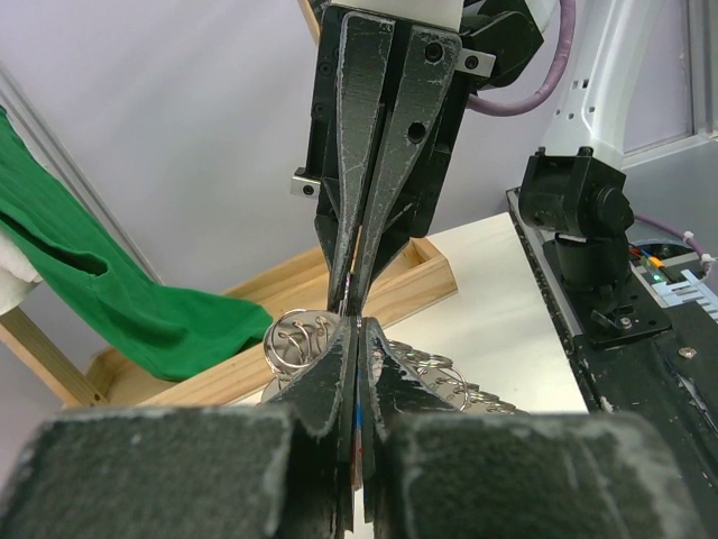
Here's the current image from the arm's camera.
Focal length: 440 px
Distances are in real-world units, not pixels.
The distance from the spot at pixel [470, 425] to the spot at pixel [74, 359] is 0.807 m.
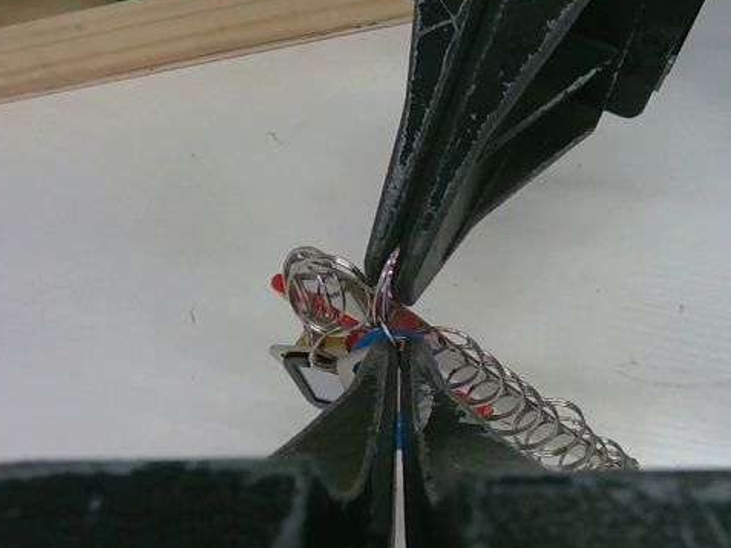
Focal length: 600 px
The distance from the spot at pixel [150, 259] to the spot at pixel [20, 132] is 0.182 m.
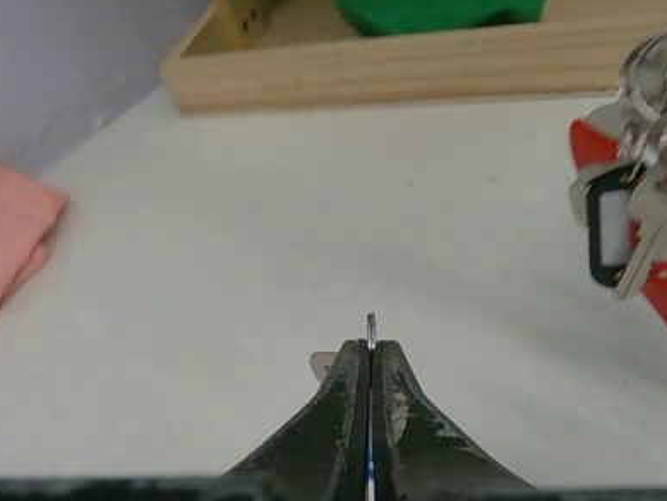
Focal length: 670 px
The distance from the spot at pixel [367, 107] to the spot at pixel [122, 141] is 0.230 m.
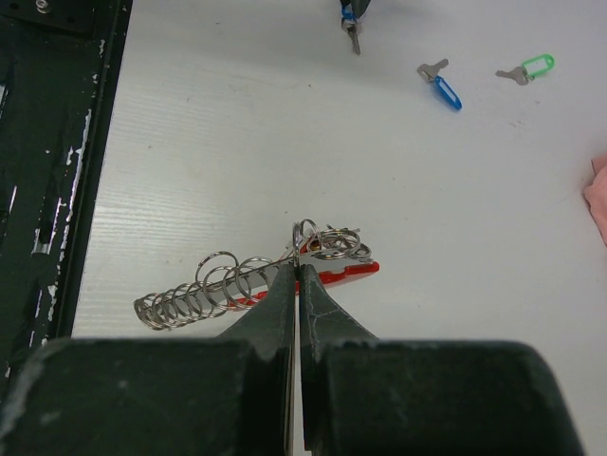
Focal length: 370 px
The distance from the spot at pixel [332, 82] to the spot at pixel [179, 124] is 0.164 m.
